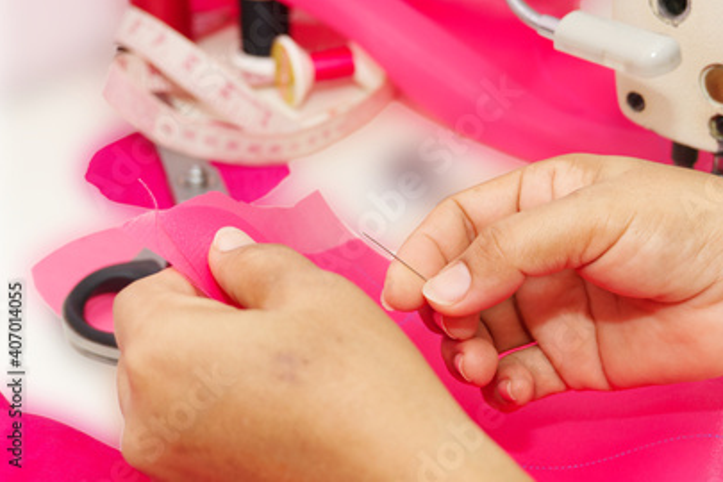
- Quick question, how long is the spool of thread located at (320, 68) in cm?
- 5.2 cm
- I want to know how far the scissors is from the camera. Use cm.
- 58.2 cm
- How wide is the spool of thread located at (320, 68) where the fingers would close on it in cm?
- 2.7 cm
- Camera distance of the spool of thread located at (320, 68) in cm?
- 72.7 cm
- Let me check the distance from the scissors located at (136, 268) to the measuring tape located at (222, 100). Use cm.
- 13.7 cm
